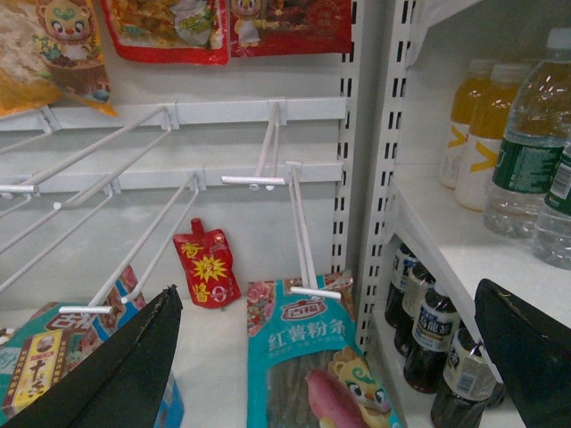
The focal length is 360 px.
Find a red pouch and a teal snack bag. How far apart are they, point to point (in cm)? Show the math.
Red pouch: pixel (205, 253), depth ≈ 63.4 cm
Teal snack bag: pixel (312, 379), depth ≈ 48.1 cm
Difference in the image plane ≈ 23.9 cm
Depth difference = 63.4 − 48.1 = 15.3 cm
Straight-line distance = √(difference in the image plane² + depth difference²) = √(23.9² + 15.3²) = 28.4 cm
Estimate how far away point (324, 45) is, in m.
0.44
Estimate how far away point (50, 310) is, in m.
0.57
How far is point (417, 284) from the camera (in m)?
0.56
